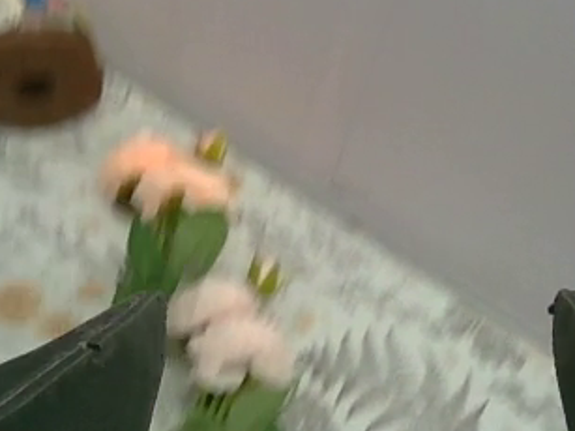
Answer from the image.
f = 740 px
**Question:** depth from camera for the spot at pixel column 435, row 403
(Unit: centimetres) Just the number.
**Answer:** 56.4

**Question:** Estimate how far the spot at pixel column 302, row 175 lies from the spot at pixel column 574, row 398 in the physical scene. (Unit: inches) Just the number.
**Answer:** 22.9

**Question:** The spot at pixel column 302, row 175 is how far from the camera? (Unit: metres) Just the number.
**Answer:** 0.706

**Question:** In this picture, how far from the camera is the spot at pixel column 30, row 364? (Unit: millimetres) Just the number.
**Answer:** 106

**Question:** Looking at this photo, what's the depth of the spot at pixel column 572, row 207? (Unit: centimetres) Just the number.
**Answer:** 54.7

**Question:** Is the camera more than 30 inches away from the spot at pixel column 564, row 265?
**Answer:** No.

